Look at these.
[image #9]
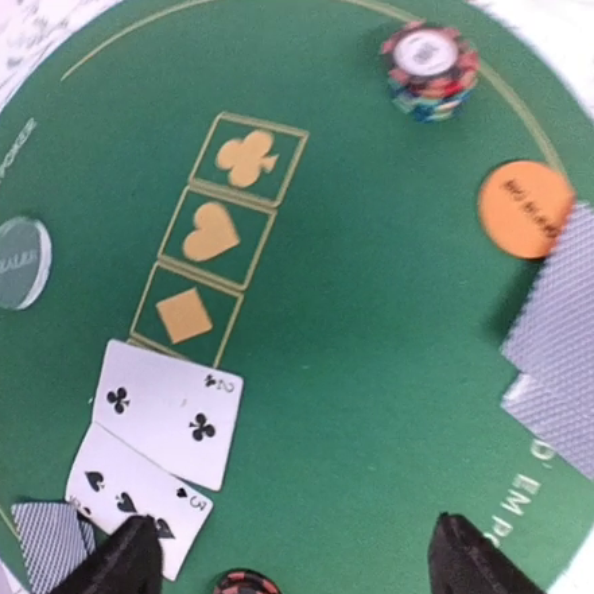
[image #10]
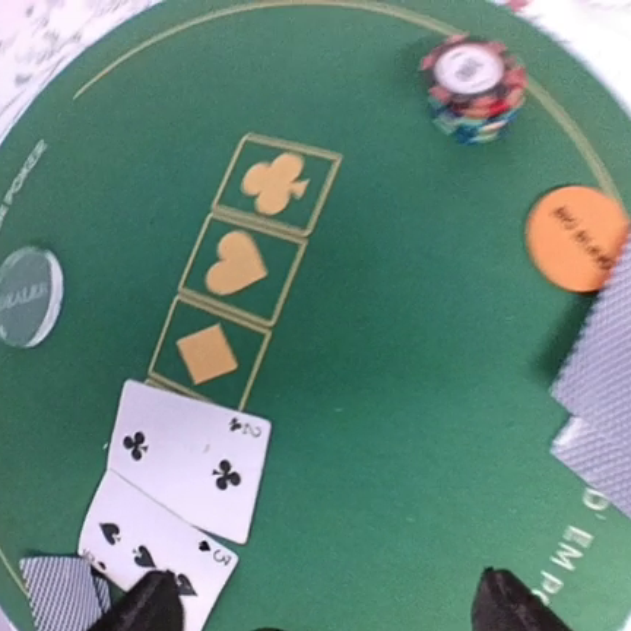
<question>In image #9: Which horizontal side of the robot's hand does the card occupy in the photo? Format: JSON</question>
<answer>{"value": "left"}</answer>
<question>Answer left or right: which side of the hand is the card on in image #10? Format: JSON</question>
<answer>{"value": "left"}</answer>
